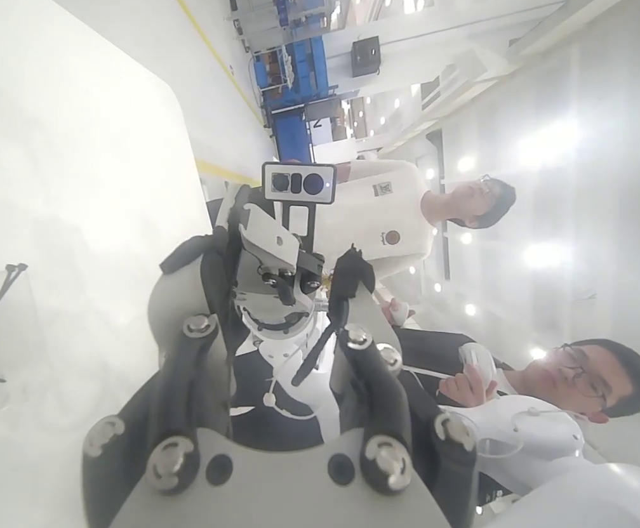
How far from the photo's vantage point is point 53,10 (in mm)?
302

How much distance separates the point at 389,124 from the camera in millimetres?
6364

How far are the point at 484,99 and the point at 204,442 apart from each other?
257.53 inches

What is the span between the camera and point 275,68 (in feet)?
15.45

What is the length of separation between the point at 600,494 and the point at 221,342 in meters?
0.44

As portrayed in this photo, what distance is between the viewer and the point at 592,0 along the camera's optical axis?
12.482ft

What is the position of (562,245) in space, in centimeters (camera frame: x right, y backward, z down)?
(340.6, -453.6, -25.7)

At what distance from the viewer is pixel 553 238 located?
4.63m

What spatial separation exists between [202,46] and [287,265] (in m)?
3.50

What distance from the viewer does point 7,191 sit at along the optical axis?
221mm

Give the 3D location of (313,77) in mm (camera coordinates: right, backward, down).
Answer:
(-169, -4816, -3143)

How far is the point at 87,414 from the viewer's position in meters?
0.26

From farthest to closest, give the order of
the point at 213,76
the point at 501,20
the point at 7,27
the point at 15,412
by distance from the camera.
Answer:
the point at 501,20 > the point at 213,76 > the point at 7,27 > the point at 15,412

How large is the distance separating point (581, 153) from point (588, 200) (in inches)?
24.97

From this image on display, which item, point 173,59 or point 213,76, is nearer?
point 173,59

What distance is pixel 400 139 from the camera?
6.31 metres

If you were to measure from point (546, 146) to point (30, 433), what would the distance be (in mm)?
5851

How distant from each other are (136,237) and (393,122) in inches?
269.33

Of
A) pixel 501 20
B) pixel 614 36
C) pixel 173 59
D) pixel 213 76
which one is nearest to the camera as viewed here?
pixel 173 59

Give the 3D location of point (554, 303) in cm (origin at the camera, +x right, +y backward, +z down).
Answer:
(343.1, -469.4, 58.7)

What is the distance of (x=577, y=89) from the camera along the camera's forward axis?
13.832 feet

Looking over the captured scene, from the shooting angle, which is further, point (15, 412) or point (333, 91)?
point (333, 91)
